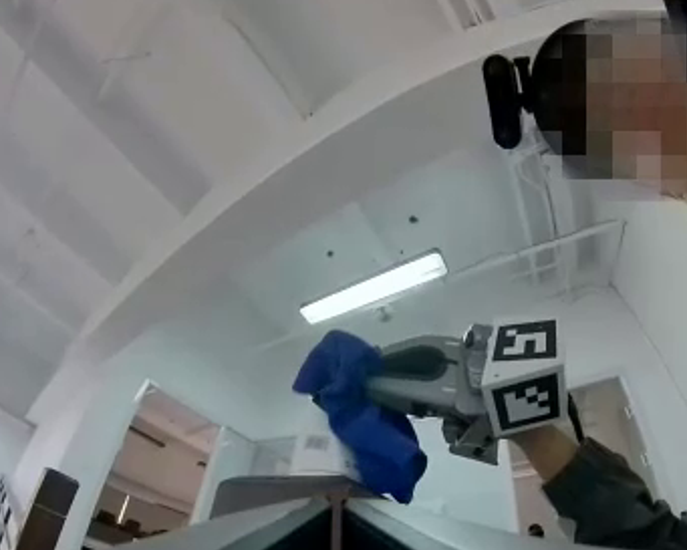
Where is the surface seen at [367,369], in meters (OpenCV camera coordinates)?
(0.023, 0.088, 0.274)

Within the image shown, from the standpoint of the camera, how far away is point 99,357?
5.811 feet

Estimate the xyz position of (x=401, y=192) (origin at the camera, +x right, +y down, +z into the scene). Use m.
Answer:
(0.467, -0.678, 2.503)

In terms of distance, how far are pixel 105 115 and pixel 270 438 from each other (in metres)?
3.376

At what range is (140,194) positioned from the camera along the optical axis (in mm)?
2643

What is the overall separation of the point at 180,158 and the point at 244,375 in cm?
231.6

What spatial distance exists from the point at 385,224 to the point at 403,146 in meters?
1.832

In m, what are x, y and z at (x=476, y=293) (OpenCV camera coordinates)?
(1.357, 0.145, 2.995)

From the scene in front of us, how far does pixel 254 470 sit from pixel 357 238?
8.467ft

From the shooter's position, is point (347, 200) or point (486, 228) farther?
point (486, 228)

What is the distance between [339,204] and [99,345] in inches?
72.89

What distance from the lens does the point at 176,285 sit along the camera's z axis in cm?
130.2

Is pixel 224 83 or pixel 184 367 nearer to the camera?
pixel 224 83

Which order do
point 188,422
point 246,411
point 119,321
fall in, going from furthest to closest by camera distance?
point 188,422 > point 246,411 > point 119,321

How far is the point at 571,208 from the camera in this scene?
214.5cm

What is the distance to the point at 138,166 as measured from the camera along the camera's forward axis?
247.2 cm

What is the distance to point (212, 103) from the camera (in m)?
2.179

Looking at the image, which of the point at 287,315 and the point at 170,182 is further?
the point at 287,315

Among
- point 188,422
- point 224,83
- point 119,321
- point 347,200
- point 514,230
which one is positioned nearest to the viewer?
point 347,200

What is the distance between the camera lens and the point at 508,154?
190.2 centimetres

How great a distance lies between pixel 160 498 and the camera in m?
4.707

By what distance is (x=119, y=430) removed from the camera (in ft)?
6.504

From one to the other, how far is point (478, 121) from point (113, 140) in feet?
9.431
